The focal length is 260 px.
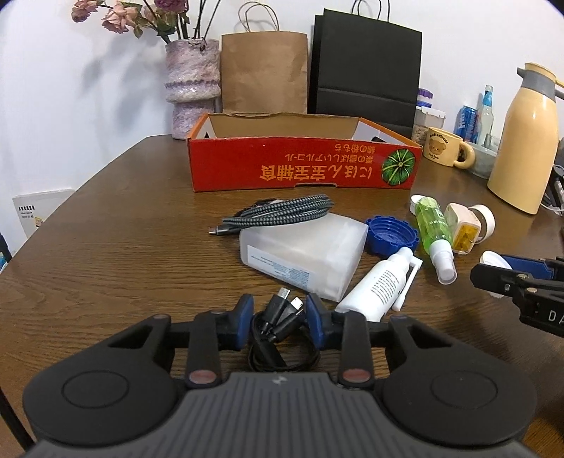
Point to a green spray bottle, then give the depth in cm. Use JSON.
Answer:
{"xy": [434, 229], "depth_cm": 22.9}

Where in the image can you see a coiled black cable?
(267,347)

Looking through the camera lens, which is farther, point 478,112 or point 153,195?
point 478,112

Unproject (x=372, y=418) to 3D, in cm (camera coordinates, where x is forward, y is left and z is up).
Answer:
(4.3, -1.9, -3.9)

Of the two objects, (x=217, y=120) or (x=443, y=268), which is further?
(x=217, y=120)

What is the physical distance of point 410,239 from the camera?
231mm

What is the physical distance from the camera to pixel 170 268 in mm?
209

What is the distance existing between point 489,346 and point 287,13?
752 millimetres

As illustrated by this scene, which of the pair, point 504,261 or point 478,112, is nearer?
point 504,261

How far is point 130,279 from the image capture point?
7.63 inches

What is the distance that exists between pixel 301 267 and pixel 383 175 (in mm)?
249

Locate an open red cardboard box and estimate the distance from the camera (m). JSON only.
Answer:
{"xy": [303, 166], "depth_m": 0.329}

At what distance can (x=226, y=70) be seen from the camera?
538mm

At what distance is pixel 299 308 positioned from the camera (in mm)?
150

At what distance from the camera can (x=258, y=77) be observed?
1.766 feet

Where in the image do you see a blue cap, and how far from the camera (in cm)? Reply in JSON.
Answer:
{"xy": [390, 234], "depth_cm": 24.3}

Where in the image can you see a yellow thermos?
(525, 141)

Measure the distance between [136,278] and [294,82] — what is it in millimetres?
551

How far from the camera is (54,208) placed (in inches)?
28.47

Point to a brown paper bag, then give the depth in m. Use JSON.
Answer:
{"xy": [264, 70], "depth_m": 0.531}

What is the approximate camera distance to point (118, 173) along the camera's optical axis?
0.391m

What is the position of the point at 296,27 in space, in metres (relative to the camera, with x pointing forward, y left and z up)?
(0.517, -0.040, 0.530)

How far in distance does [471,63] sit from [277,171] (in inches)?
32.23
